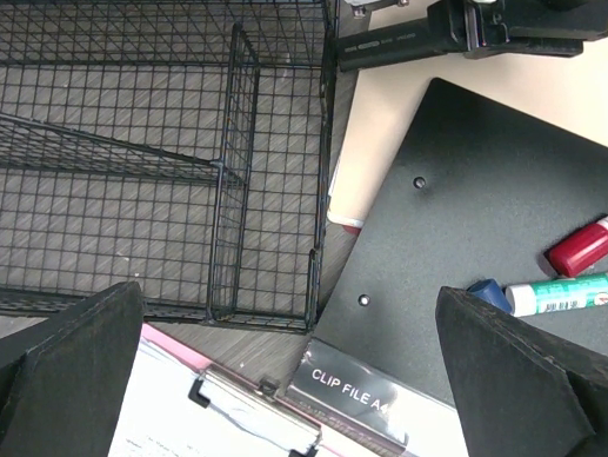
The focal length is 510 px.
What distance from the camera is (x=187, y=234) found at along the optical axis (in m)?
0.37

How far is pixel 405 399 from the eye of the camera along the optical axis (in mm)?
328

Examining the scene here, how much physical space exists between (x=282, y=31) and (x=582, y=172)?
23.2 centimetres

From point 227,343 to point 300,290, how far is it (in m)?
0.06

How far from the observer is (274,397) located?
13.78 inches

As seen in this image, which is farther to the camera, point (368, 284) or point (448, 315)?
point (368, 284)

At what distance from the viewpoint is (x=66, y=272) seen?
1.246 feet

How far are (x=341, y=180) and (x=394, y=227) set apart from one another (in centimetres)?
5.1

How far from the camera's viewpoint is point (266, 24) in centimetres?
38.3

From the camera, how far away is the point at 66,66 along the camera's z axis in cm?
40.0

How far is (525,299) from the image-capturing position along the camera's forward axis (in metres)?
0.31

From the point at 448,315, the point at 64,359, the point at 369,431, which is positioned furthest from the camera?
the point at 369,431

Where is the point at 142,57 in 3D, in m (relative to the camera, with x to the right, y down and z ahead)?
(-0.125, -0.133, 0.393)

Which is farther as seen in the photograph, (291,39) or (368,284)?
(291,39)

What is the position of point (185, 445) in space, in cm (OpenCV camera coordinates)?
(-8.3, 15.1, 35.1)

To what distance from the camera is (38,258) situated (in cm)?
38.3

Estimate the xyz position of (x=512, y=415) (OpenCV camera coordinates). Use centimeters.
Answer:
(4.0, 3.6, 9.8)

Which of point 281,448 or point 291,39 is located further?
point 291,39

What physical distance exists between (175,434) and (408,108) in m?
0.28

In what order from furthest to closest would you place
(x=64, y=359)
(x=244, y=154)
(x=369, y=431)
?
1. (x=244, y=154)
2. (x=369, y=431)
3. (x=64, y=359)

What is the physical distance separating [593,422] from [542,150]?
0.995 ft

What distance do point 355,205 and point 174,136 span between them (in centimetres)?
14.7

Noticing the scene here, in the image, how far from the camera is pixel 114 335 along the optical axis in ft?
0.41
